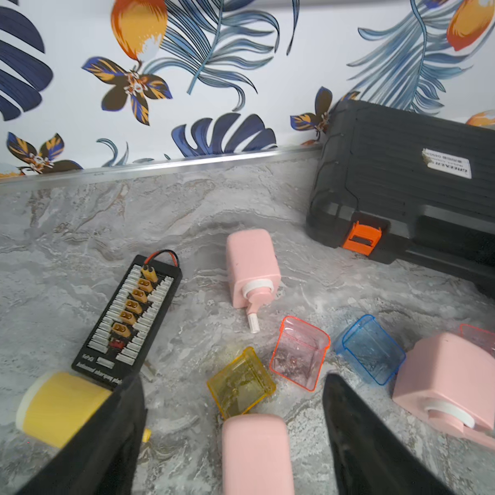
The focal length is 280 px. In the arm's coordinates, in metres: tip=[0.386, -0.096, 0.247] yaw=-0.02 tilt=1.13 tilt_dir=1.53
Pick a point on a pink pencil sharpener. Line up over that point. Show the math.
Pink pencil sharpener: at (253, 267)
Going straight down, the gripper lands at: (227, 433)
Error right in the image ≈ 0.026 m
Error up in the image ≈ 0.141 m
Image right, in the arm's axes = (cos(yaw), sin(yaw)) = (cos(-0.02), sin(-0.02)) = (1.000, -0.020)
Image up, in the arm's axes = (-sin(yaw), cos(yaw)) = (0.020, 1.000)
Move = error right × image right + error up × image up = 0.026 × (1.000, -0.020) + 0.141 × (0.020, 1.000) = (0.029, 0.140) m
Target = tip + move = (0.386, -0.096) + (0.029, 0.140) = (0.415, 0.044) m
Length of the move = √(0.029² + 0.140²) = 0.143 m
Lined up before the move (within 0.02 m)? 0.143 ≥ 0.02, so no
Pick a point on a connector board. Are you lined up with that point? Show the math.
Connector board: at (115, 349)
Going straight down, the gripper lands at: (227, 433)
Error right in the image ≈ -0.125 m
Error up in the image ≈ 0.078 m
Image right, in the arm's axes = (cos(yaw), sin(yaw)) = (cos(-0.02), sin(-0.02)) = (1.000, -0.020)
Image up, in the arm's axes = (-sin(yaw), cos(yaw)) = (0.020, 1.000)
Move = error right × image right + error up × image up = -0.125 × (1.000, -0.020) + 0.078 × (0.020, 1.000) = (-0.123, 0.081) m
Target = tip + move = (0.386, -0.096) + (-0.123, 0.081) = (0.263, -0.015) m
Length of the move = √((-0.123)² + 0.081²) = 0.147 m
Lined up (within 0.02 m)? 0.147 ≥ 0.02, so no
